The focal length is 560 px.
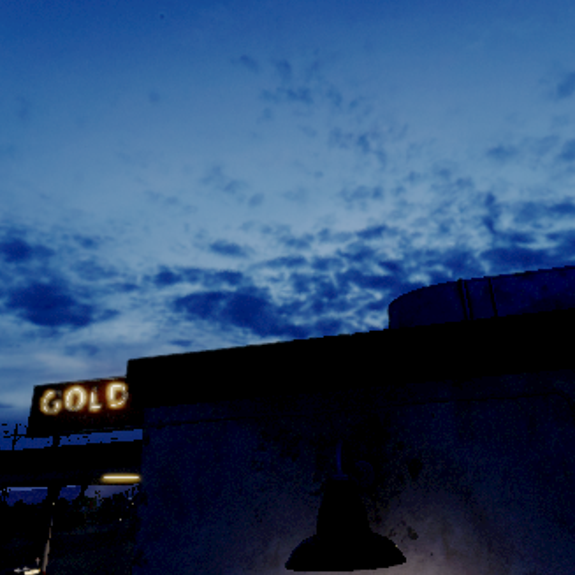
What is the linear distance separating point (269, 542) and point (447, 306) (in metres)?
1.91

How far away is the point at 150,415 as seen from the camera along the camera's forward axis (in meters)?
3.31

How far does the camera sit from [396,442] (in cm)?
286

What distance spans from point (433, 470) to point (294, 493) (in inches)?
27.0

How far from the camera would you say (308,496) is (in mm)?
2926

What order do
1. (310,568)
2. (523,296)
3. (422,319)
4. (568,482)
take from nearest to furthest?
(310,568), (568,482), (523,296), (422,319)

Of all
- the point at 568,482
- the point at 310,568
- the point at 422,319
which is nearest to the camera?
the point at 310,568

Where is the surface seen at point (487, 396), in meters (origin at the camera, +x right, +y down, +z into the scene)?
(0.96, 0.50, 2.77)

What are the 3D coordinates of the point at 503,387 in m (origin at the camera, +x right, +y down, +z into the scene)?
(1.04, 0.46, 2.77)

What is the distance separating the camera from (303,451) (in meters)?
2.99

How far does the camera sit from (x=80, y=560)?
34715 millimetres

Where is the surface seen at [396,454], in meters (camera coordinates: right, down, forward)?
(0.53, 0.78, 2.85)

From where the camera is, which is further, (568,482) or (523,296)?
(523,296)

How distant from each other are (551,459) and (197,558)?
1.74m

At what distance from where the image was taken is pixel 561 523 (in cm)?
257

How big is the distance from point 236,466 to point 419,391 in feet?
3.32

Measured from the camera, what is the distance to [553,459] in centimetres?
264

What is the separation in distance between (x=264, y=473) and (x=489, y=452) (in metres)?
1.10

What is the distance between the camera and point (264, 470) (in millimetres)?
3027

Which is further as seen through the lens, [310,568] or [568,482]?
[568,482]

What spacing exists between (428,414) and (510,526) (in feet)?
1.84

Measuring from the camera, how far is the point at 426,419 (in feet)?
9.34

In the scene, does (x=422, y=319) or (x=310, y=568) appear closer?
(x=310, y=568)
